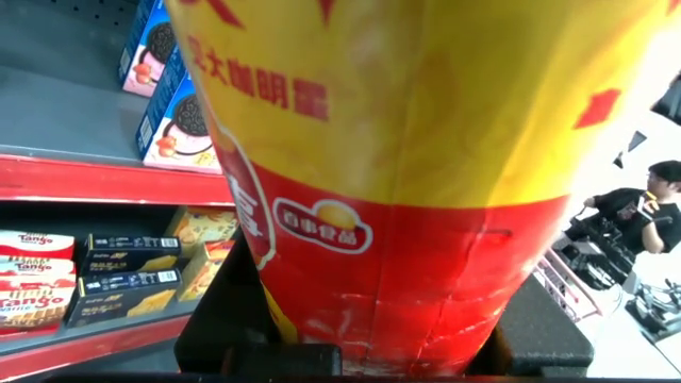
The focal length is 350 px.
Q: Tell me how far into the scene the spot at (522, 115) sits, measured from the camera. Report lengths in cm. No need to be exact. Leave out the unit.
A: 4
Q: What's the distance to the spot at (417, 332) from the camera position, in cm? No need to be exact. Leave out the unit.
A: 7
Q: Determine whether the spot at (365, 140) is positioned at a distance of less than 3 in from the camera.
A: yes
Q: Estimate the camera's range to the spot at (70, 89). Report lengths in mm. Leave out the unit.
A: 373
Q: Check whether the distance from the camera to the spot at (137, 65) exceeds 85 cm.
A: no
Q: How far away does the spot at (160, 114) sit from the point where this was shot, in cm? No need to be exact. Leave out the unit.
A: 34
